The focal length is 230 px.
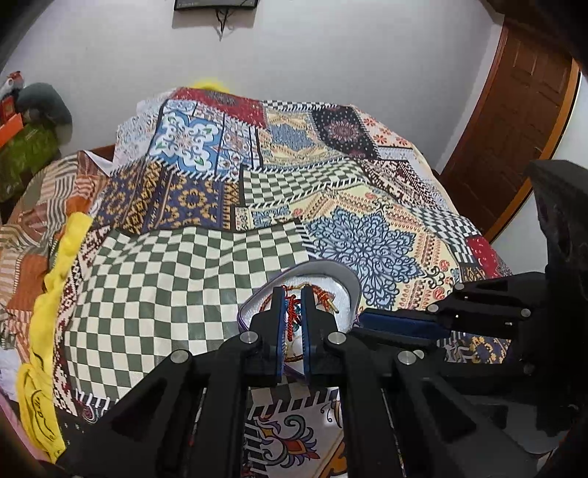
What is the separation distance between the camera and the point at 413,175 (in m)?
0.507

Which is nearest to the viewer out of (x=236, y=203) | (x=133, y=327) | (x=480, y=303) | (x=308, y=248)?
(x=480, y=303)

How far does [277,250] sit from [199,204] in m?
0.142

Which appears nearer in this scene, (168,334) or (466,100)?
(168,334)

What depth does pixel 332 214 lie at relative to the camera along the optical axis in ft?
0.880

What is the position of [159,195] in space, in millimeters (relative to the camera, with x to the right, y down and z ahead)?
(-186, -58, 267)

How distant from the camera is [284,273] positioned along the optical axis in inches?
6.87

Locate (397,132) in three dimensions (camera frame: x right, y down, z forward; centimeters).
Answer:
(79.8, -80.9, 149.5)

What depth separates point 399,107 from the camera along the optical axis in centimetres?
130.6

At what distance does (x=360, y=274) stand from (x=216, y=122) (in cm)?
37.4

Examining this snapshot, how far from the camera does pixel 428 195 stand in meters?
0.469

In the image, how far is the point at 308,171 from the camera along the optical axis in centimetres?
39.3

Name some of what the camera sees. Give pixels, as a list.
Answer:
- red cord [292, 316]

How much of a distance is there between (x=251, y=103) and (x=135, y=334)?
618mm

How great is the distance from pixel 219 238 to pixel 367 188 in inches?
8.39

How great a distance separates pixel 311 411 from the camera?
0.135 metres

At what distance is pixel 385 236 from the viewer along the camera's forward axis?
0.827 ft

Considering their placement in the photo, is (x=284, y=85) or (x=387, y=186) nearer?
(x=387, y=186)
